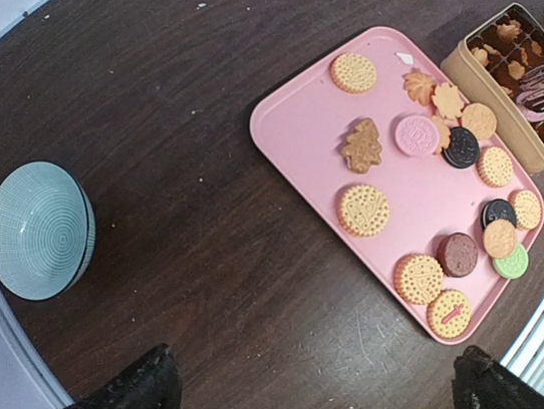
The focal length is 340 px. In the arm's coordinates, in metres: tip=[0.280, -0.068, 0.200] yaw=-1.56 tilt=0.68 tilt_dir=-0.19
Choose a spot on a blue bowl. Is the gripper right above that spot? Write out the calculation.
Blue bowl: pixel (40, 224)
Going straight down, the gripper lands at: (281, 310)
Offset right in the picture ≈ -0.219 m
Offset up in the picture ≈ 0.056 m
Picture right, in the arm's axes = (cos(yaw), sin(yaw)) = (cos(-1.56), sin(-1.56)) = (0.011, -1.000)
Picture up, in the arm's axes = (-sin(yaw), cos(yaw)) = (1.000, 0.011)
Move = offset right × picture right + offset up × picture up = -0.219 × (0.011, -1.000) + 0.056 × (1.000, 0.011) = (0.054, 0.220) m
Goal = tip + move = (0.280, -0.068) + (0.054, 0.220) = (0.334, 0.152) m
Length of the move = √(0.054² + 0.220²) = 0.227 m
Lined up (within 0.02 m)? 0.227 ≥ 0.02, so no
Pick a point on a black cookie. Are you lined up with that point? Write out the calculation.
Black cookie: pixel (460, 155)
Going straight down, the gripper lands at: (281, 310)
Offset right in the picture ≈ 0.183 m
Offset up in the picture ≈ 0.152 m
Picture right, in the arm's axes = (cos(yaw), sin(yaw)) = (cos(-1.56), sin(-1.56)) = (0.011, -1.000)
Picture up, in the arm's axes = (-sin(yaw), cos(yaw)) = (1.000, 0.011)
Move = offset right × picture right + offset up × picture up = 0.183 × (0.011, -1.000) + 0.152 × (1.000, 0.011) = (0.154, -0.181) m
Goal = tip + move = (0.280, -0.068) + (0.154, -0.181) = (0.434, -0.249) m
Length of the move = √(0.154² + (-0.181)²) = 0.238 m
Lined up (within 0.02 m)? 0.238 ≥ 0.02, so no
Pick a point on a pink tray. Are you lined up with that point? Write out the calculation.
Pink tray: pixel (301, 125)
Going straight down, the gripper lands at: (281, 310)
Offset right in the picture ≈ 0.014 m
Offset up in the picture ≈ 0.170 m
Picture right, in the arm's axes = (cos(yaw), sin(yaw)) = (cos(-1.56), sin(-1.56)) = (0.011, -1.000)
Picture up, in the arm's axes = (-sin(yaw), cos(yaw)) = (1.000, 0.011)
Move = offset right × picture right + offset up × picture up = 0.014 × (0.011, -1.000) + 0.170 × (1.000, 0.011) = (0.170, -0.012) m
Goal = tip + move = (0.280, -0.068) + (0.170, -0.012) = (0.450, -0.080) m
Length of the move = √(0.170² + (-0.012)²) = 0.170 m
Lined up (within 0.02 m)? 0.170 ≥ 0.02, so no
